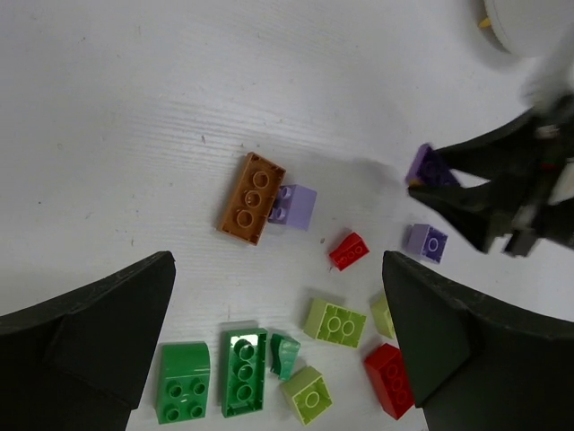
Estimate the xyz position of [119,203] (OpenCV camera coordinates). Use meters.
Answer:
(-0.113, -0.011, 0.232)

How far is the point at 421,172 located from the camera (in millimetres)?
284

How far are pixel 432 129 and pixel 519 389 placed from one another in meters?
0.348

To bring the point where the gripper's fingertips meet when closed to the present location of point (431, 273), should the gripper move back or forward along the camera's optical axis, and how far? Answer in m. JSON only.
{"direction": "back", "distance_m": 0.037}

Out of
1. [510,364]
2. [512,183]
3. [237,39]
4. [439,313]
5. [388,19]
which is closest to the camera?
[510,364]

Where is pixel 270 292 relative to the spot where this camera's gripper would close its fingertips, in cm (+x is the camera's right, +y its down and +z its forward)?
(-1.0, 4.2, 13.9)

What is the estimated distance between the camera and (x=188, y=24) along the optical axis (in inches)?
9.71

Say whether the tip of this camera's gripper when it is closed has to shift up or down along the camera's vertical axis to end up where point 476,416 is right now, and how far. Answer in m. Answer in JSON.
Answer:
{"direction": "down", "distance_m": 0.028}

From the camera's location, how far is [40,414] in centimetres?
7.4

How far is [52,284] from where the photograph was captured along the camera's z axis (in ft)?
0.709

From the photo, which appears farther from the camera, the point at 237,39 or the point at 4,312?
the point at 237,39

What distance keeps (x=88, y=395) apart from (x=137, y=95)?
20.0cm

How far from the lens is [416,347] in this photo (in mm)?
111

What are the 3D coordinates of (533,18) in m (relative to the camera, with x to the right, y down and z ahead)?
(0.246, -0.204, 0.351)

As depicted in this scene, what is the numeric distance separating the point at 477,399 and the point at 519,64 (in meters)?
0.498

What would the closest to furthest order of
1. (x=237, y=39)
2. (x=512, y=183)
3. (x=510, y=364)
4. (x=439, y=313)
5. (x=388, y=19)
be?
(x=510, y=364), (x=439, y=313), (x=512, y=183), (x=237, y=39), (x=388, y=19)

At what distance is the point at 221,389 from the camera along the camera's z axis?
0.893 ft

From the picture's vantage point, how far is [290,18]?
284 millimetres

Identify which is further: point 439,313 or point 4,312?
point 4,312

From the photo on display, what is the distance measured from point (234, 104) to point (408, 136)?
184 mm

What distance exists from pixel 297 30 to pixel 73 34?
0.164 metres

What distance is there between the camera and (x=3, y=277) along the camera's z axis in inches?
8.04

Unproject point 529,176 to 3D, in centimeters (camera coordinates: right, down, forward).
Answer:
(13.2, -2.4, 19.0)

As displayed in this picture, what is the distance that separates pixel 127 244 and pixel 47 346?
17.2 centimetres

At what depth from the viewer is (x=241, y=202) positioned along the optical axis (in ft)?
0.872

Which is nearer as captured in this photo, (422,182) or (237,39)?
(237,39)

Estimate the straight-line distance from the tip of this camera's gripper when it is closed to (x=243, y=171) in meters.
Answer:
0.126
